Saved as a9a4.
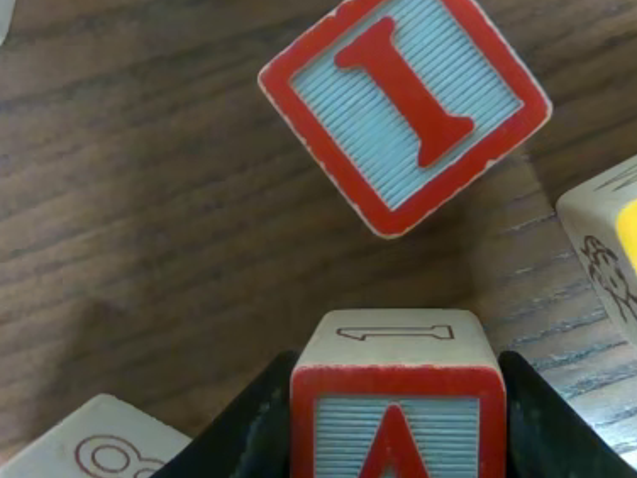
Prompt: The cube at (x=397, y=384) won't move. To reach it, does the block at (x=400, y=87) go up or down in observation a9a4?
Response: down

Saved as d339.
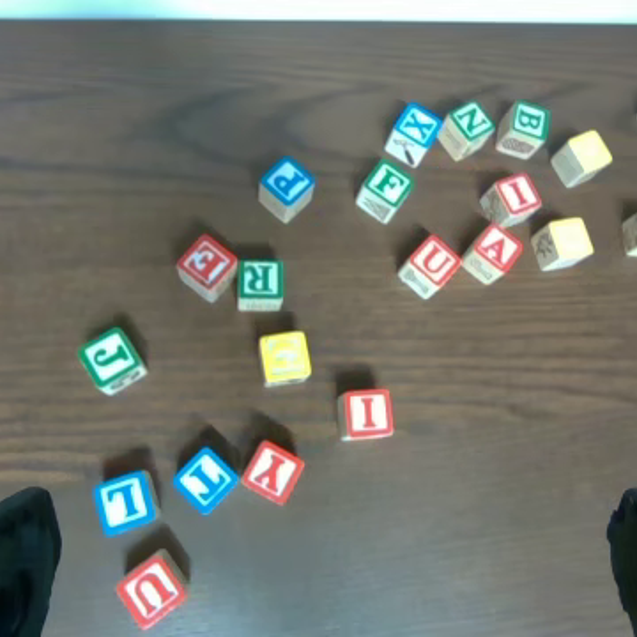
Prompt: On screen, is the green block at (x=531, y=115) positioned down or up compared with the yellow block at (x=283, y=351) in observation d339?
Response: up

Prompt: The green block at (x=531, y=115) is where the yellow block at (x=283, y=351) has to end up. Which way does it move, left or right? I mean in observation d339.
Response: right

